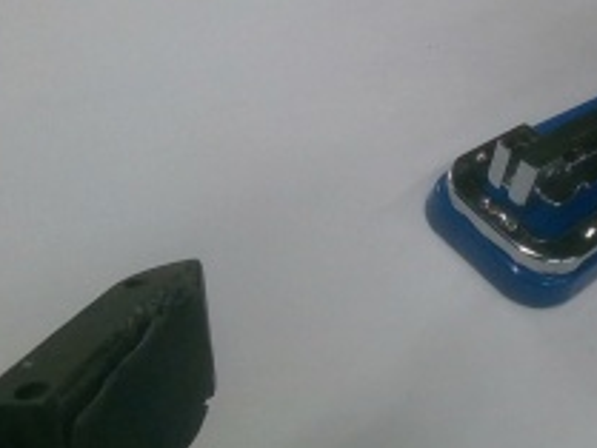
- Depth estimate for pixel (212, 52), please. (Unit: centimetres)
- 26.6 cm
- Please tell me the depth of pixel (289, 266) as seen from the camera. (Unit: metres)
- 0.192 m
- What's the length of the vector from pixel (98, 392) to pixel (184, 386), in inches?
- 0.7 in
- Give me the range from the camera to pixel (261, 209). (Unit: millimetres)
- 208 mm
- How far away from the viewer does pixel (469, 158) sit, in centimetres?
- 19.9 cm
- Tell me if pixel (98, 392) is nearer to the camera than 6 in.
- yes
